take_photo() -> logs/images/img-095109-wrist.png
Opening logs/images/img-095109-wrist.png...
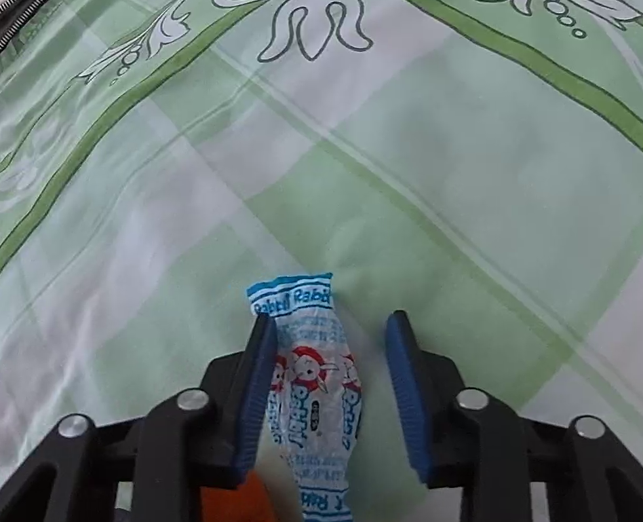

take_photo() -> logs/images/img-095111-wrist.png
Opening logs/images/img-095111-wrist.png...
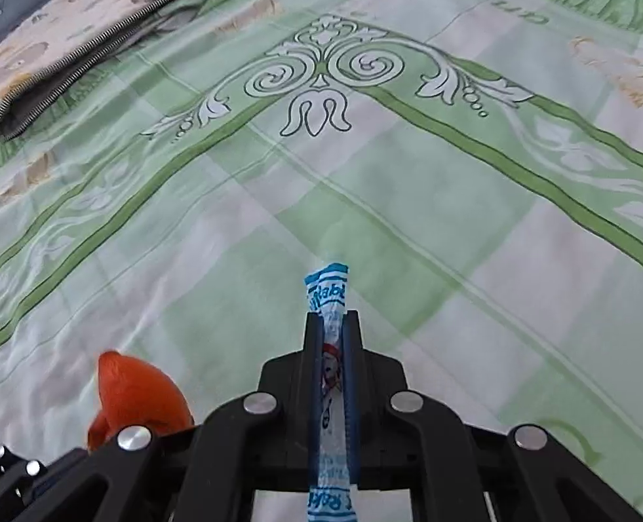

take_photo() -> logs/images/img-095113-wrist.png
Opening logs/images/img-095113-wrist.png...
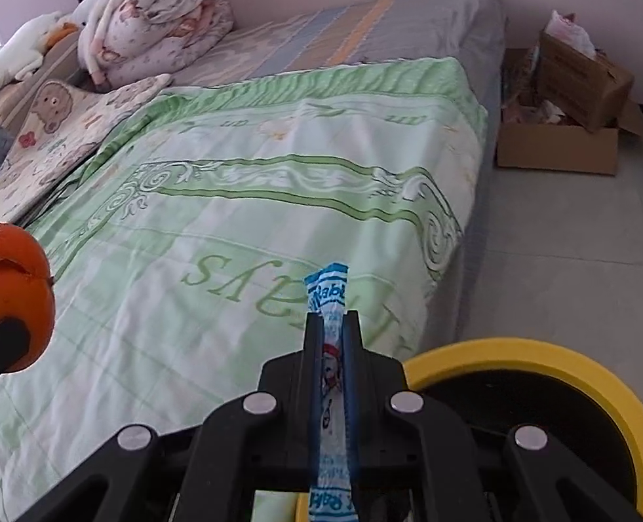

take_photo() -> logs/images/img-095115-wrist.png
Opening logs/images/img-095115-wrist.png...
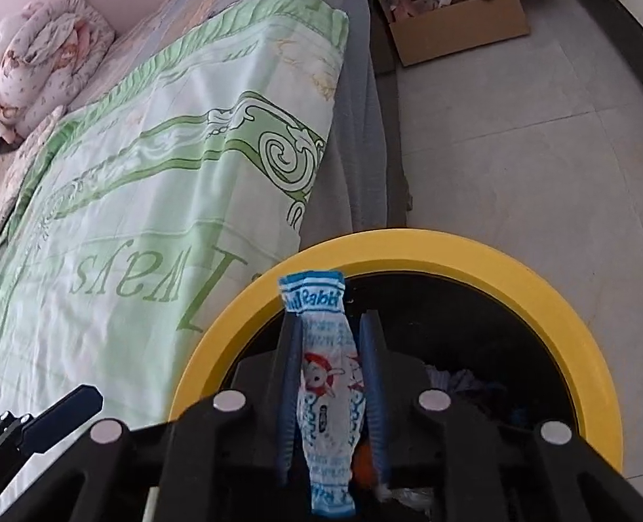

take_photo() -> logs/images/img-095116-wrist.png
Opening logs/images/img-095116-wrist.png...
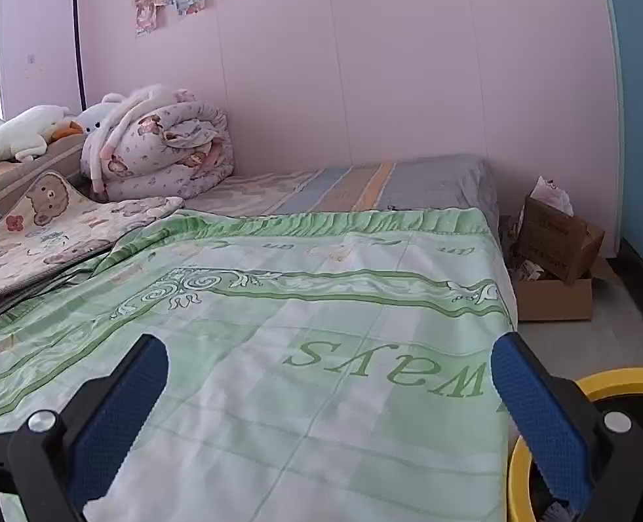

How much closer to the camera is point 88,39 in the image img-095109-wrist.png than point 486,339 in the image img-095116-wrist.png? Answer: 0.177 metres
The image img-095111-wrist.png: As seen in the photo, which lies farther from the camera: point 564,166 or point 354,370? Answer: Point 564,166
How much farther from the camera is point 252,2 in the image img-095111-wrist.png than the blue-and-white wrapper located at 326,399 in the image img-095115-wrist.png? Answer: 0.359 metres
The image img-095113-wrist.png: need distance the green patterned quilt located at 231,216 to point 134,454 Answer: 0.480 metres
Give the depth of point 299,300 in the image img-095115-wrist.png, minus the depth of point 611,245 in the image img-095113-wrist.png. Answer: -0.770 metres
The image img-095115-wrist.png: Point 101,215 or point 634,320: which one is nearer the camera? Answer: Point 101,215
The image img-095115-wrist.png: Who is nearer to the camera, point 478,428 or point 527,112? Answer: Point 478,428
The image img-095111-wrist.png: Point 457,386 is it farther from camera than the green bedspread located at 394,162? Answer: Nope
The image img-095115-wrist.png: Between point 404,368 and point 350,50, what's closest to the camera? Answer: Point 404,368
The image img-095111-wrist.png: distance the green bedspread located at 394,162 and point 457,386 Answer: 0.156 metres
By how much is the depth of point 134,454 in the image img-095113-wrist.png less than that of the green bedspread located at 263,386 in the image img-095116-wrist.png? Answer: 0.346 metres
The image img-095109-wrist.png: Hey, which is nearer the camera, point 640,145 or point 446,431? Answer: Point 446,431
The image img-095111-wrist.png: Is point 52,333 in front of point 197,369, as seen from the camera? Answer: Nope
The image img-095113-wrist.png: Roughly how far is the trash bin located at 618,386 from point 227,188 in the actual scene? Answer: 0.552 metres
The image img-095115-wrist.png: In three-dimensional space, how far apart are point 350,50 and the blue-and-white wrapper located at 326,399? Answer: 0.649 metres
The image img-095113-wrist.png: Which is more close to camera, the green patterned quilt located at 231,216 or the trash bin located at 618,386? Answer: The trash bin
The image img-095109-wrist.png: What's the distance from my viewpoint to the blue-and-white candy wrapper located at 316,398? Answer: 0.111 metres
